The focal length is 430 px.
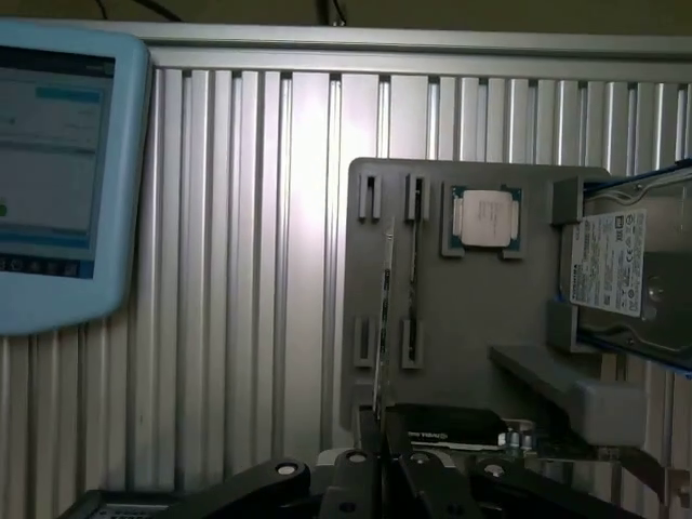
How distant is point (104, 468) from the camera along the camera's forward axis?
344 millimetres

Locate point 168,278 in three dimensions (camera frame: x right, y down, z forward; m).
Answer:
(-0.143, 0.011, 0.342)

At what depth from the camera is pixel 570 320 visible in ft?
0.98

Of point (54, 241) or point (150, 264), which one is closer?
point (54, 241)

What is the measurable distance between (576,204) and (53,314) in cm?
38.1

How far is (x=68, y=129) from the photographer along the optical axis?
1.017 ft

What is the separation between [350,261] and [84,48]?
25.1cm

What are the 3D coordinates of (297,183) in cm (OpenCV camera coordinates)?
(-3.8, -6.6, 34.4)

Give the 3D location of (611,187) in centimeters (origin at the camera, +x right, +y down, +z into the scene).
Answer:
(17.3, -5.0, 27.4)

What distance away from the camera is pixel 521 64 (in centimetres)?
34.2

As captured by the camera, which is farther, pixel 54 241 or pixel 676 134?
pixel 676 134

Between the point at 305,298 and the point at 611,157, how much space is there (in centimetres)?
27.4

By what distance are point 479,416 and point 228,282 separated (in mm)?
213

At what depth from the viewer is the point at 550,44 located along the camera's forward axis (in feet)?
1.11

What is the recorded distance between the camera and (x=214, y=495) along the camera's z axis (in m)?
0.09

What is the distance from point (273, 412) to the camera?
345 millimetres

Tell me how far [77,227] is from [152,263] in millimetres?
59

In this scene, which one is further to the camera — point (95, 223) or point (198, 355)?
point (198, 355)

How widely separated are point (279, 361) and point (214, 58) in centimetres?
25.0

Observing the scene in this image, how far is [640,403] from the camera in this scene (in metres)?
0.20

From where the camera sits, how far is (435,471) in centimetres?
10.1
